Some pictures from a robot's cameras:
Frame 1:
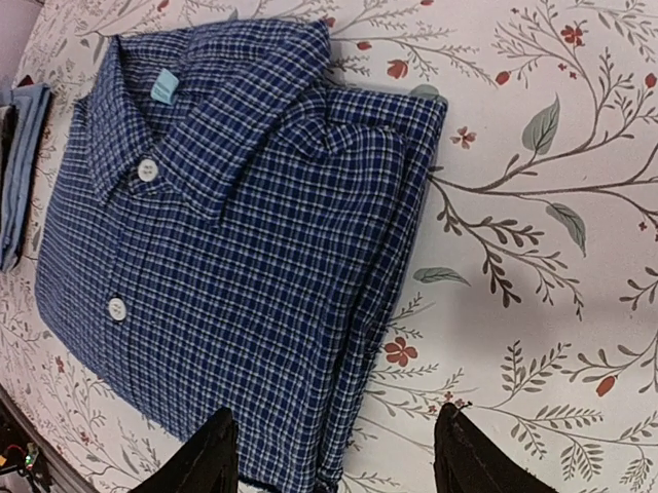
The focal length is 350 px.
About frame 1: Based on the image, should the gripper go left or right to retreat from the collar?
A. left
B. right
B
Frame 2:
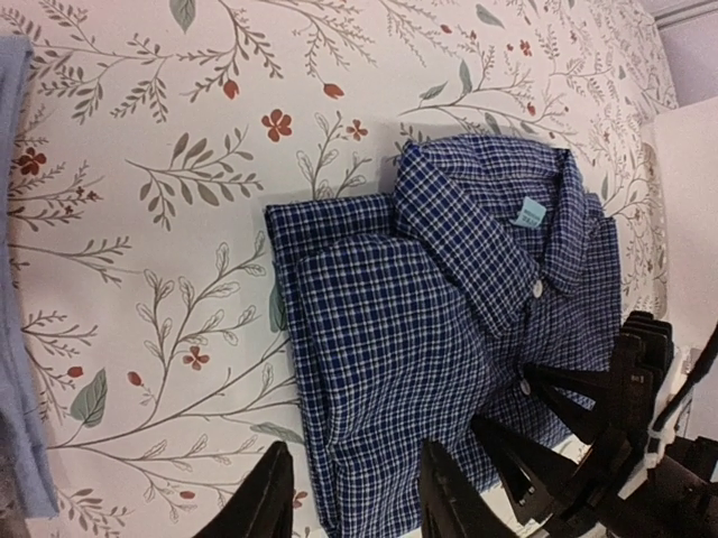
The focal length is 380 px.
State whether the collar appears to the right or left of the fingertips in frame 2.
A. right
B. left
A
